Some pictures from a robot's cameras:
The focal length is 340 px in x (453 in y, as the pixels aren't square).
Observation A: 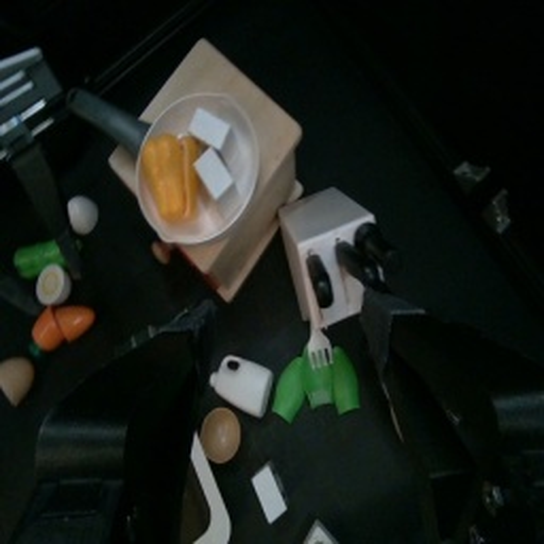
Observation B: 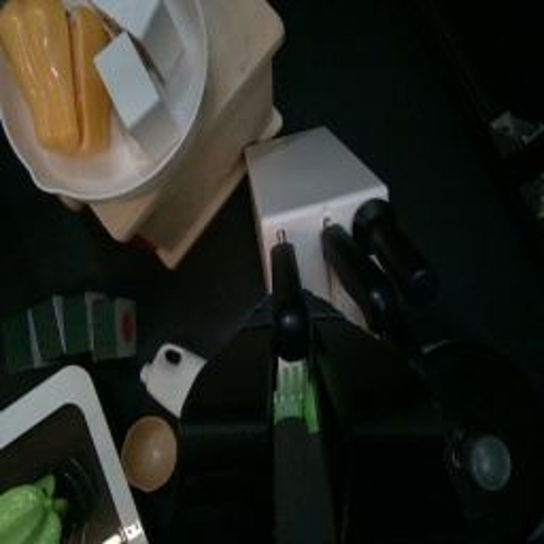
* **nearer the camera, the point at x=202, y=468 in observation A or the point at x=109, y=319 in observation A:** The point at x=202, y=468 in observation A.
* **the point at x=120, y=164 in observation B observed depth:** 8.3 inches.
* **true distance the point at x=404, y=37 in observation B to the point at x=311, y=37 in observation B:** 4.0 inches.
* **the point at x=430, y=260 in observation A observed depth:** 16.9 inches.
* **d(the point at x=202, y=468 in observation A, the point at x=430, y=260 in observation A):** 13.1 inches.
